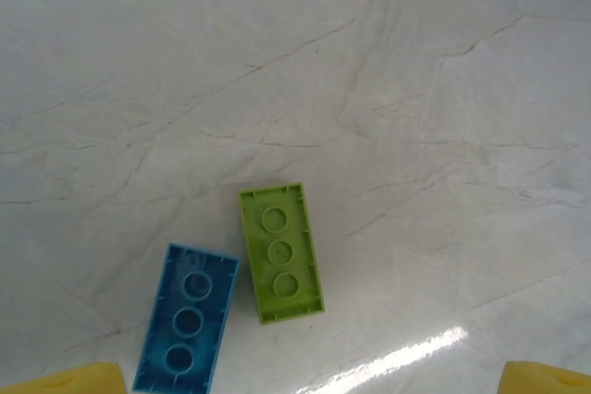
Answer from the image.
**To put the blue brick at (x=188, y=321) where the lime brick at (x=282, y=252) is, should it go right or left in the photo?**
right

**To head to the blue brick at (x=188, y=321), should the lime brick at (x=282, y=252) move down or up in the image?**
down

